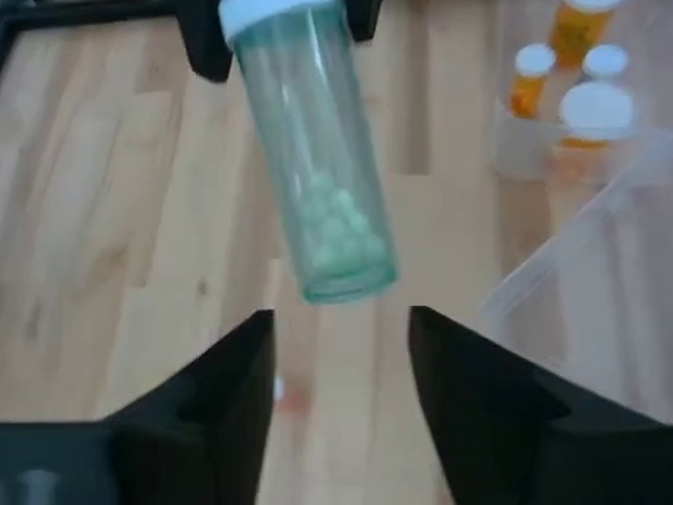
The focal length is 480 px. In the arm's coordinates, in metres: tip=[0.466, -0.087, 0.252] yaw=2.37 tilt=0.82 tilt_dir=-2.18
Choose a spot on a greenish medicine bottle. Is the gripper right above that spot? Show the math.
Greenish medicine bottle: pixel (313, 152)
Where the gripper would land: (371, 429)
Gap right in the picture ≈ -0.002 m
Gap up in the picture ≈ 0.029 m
Picture right, in the arm's axes = (cos(yaw), sin(yaw)) = (cos(2.37), sin(2.37)) = (-0.717, 0.697)
Picture up, in the arm's axes = (-sin(yaw), cos(yaw)) = (-0.697, -0.717)
Move = gap right × picture right + gap up × picture up = -0.002 × (-0.717, 0.697) + 0.029 × (-0.697, -0.717) = (-0.019, -0.022) m
New position = tip + move = (0.466, -0.087) + (-0.019, -0.022) = (0.447, -0.109) m
Length of the move = √((-0.019)² + (-0.022)²) = 0.029 m
Lined up (within 0.02 m)? 0.029 ≥ 0.02, so no
